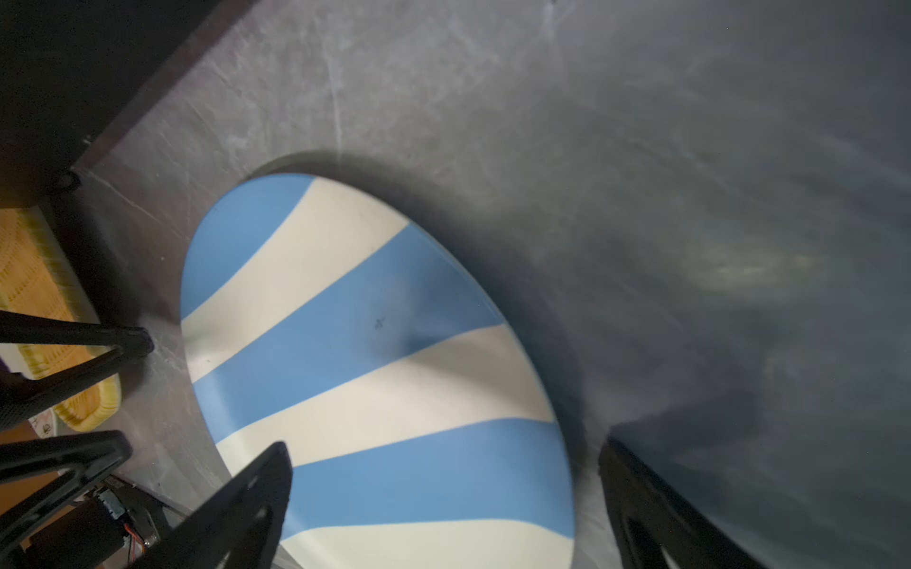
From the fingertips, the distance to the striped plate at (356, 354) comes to 5 cm.
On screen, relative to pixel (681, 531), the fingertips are higher.
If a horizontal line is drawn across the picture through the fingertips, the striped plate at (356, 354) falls above it.
